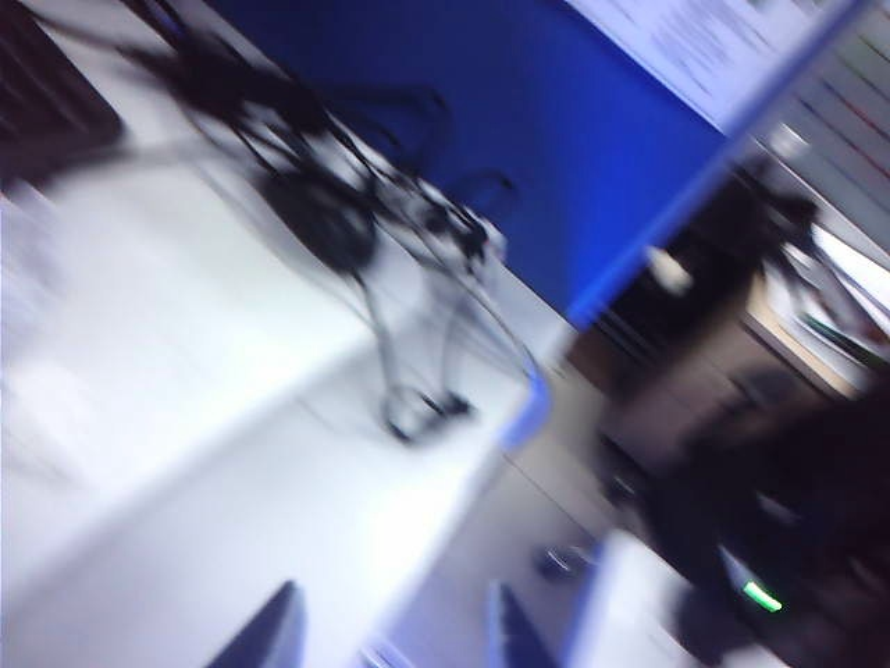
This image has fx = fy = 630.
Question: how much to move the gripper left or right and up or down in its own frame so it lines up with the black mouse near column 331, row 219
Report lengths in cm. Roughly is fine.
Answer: It's 8 centimeters left and 7 centimeters down.

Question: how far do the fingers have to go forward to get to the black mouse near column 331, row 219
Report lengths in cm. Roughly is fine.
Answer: 37 centimeters ahead.

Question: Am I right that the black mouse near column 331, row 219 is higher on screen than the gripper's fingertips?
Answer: Yes.

